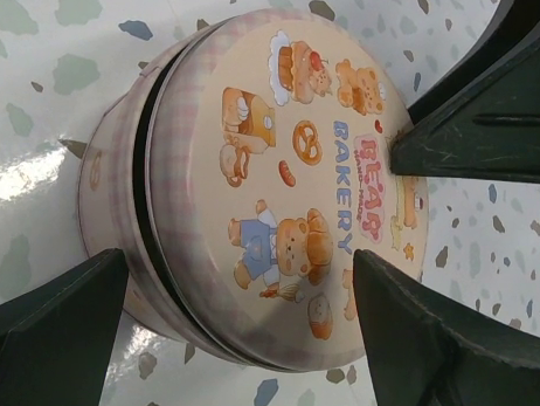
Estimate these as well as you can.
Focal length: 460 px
Please report the distance between the lens and point (372, 245). About 17.6 centimetres
Check the photo: how much farther is point (95, 33) than point (105, 338)? About 7.4 centimetres
Which has the larger depth value, point (345, 349) or point (74, 225)? Point (74, 225)
Guess how far point (292, 235) is from the lens. About 15.1 centimetres
Does the gap between the lens and point (139, 93) exceed 30 centimetres? Answer yes or no. No
How far is point (74, 225) located from point (105, 338)? About 7.7 centimetres
